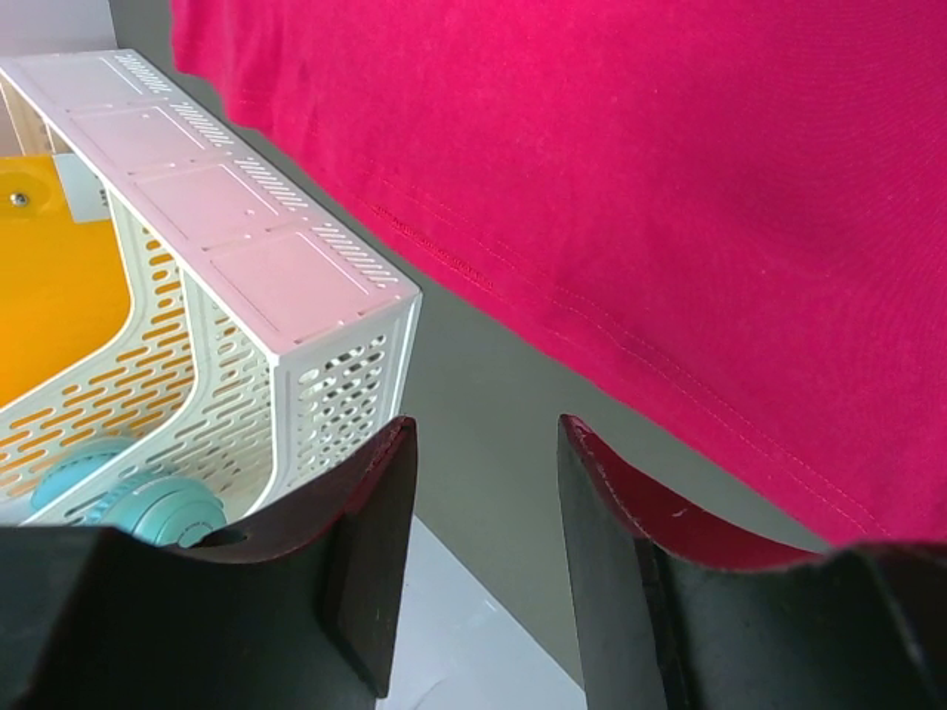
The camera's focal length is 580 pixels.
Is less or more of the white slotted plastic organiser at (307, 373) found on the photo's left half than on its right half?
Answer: More
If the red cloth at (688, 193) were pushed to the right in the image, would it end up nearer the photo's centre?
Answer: No
